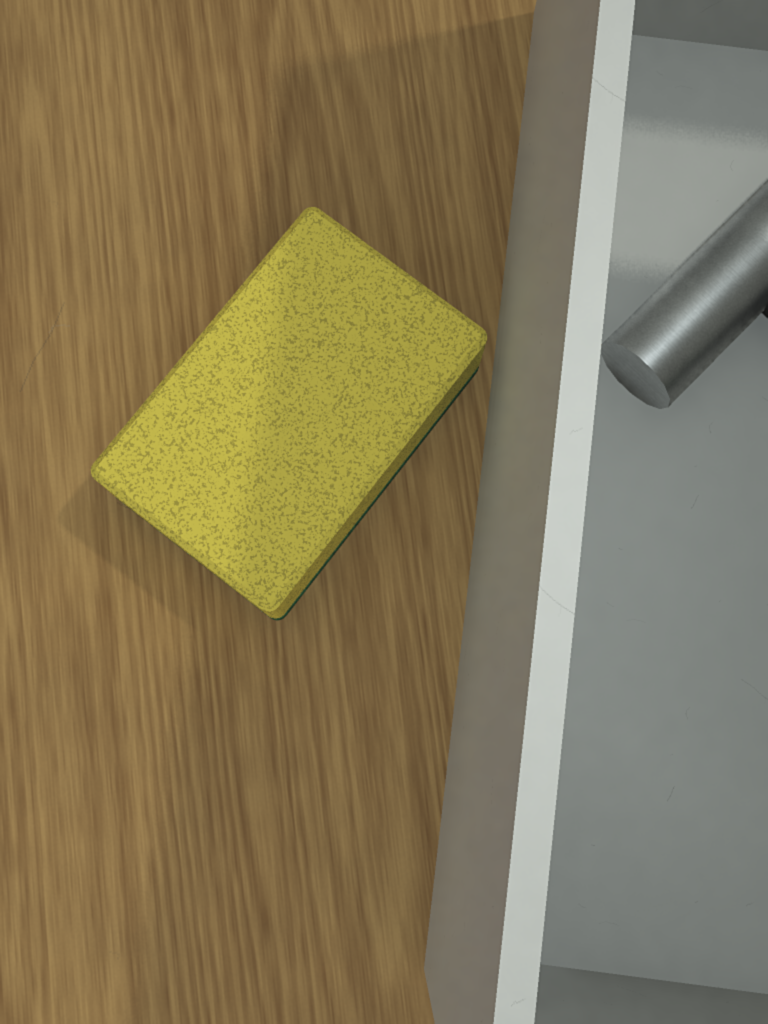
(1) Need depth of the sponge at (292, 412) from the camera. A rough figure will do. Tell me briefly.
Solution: Its depth is about 33cm.
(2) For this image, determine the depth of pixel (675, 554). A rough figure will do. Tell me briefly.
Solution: Maybe 35cm.
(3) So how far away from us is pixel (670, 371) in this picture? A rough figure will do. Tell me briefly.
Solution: Approximately 34cm.
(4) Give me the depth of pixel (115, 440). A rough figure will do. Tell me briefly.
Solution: Estimated at 33cm.
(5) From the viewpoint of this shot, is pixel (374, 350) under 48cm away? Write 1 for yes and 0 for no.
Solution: 1
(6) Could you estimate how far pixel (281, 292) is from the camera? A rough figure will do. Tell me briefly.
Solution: Close to 34cm.
